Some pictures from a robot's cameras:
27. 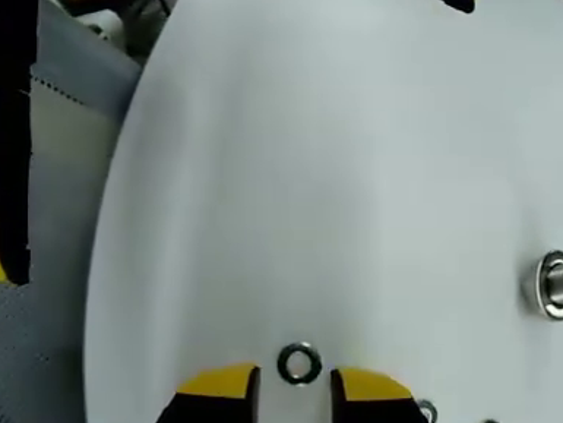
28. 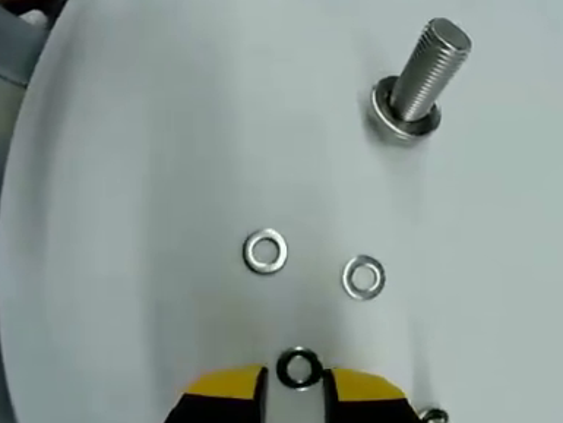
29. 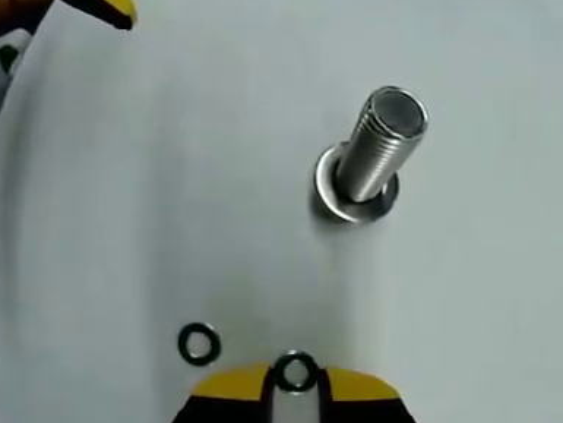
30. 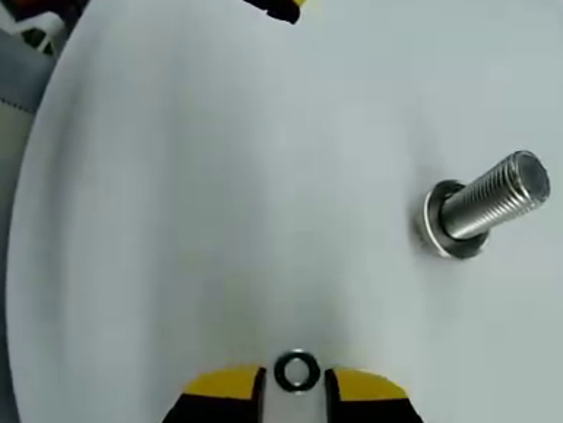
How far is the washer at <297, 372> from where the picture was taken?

The range from the camera to the washer at <297, 372> is 11.7 cm.

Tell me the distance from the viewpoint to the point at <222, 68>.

The z-distance from the camera to the point at <222, 68> is 16.3 cm.

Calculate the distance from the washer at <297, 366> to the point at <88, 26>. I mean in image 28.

The segment joining the washer at <297, 366> and the point at <88, 26> has a length of 27.3 cm.

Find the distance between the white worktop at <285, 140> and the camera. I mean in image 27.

The white worktop at <285, 140> is at a depth of 15.9 cm.

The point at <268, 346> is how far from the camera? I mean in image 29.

Along the camera's viewing axis, the point at <268, 346> is 12.0 cm out.

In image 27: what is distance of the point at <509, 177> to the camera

The distance from the camera to the point at <509, 177> is 14.1 cm.

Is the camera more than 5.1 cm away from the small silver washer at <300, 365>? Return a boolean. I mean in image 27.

True

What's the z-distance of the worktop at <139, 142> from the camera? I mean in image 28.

From the look of it, the worktop at <139, 142> is 14.6 cm from the camera.

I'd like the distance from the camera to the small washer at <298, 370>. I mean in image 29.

The small washer at <298, 370> lies at roughly 11.7 cm from the camera.

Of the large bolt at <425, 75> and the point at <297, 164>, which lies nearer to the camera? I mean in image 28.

Of the two, the large bolt at <425, 75> and the point at <297, 164>, the one nearest the camera is the large bolt at <425, 75>.

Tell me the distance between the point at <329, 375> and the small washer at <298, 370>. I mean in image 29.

The Euclidean distance from the point at <329, 375> to the small washer at <298, 370> measures 2.7 cm.

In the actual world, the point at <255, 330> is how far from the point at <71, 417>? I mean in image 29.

The straight-line distance between the point at <255, 330> and the point at <71, 417> is 11.4 cm.

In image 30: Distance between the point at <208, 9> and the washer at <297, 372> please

The distance from the point at <208, 9> to the washer at <297, 372> is 22.8 cm.

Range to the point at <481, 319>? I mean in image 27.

The point at <481, 319> sits 11.9 cm from the camera.

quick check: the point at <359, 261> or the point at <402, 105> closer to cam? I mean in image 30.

Looking at the point at <359, 261> and the point at <402, 105>, what sits nearer the lens is the point at <359, 261>.

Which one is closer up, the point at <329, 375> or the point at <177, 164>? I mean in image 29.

Of the two, the point at <329, 375> and the point at <177, 164>, the one nearest the camera is the point at <329, 375>.

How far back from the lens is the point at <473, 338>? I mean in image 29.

The point at <473, 338> lies at roughly 11.9 cm from the camera.

